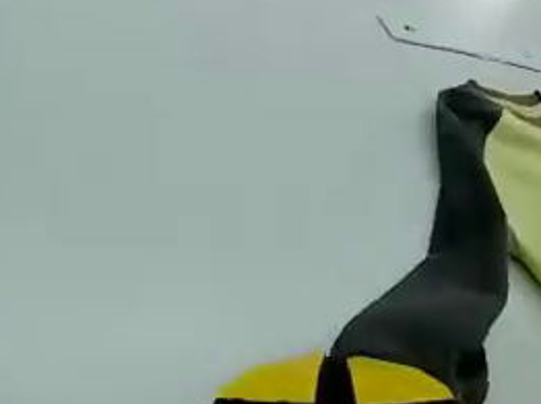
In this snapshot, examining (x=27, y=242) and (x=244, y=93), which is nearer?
(x=27, y=242)

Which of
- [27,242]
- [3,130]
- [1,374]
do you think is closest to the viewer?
[1,374]

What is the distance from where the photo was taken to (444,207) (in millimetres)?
279

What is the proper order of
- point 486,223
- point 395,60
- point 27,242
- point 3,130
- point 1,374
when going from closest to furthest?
point 1,374 < point 27,242 < point 3,130 < point 486,223 < point 395,60

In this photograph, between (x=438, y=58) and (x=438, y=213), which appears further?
(x=438, y=58)

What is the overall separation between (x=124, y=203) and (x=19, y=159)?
0.242ft

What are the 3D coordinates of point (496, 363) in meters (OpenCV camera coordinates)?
(0.127, 0.097, 0.215)

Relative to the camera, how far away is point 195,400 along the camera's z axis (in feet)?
0.58

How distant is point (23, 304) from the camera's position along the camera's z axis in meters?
0.18

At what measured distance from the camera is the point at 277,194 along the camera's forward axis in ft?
0.85

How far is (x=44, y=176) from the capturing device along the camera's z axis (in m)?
0.23

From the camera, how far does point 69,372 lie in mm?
169

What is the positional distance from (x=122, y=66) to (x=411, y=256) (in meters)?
0.24

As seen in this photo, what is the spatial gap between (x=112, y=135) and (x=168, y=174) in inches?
1.82

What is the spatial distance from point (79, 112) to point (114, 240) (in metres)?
0.10

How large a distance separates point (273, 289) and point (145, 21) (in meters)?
0.25

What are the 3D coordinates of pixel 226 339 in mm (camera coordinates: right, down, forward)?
(-22, 64, 197)

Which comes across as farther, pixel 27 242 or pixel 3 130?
pixel 3 130

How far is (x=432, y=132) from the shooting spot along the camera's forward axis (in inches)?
13.20

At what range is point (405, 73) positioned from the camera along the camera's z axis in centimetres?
38.4

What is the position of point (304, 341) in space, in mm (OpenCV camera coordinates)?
(15, 68, 205)

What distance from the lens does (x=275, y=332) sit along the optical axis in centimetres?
20.5

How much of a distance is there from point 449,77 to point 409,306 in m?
0.28
